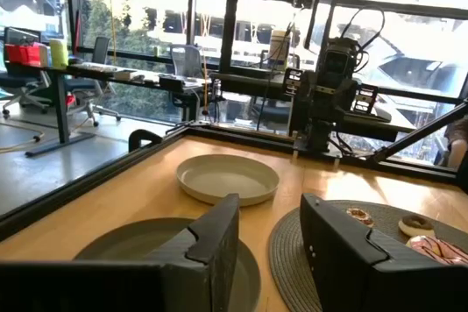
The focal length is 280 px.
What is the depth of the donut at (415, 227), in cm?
41.2
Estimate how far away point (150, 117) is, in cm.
377.5
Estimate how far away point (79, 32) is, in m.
3.399
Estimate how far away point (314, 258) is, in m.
0.092
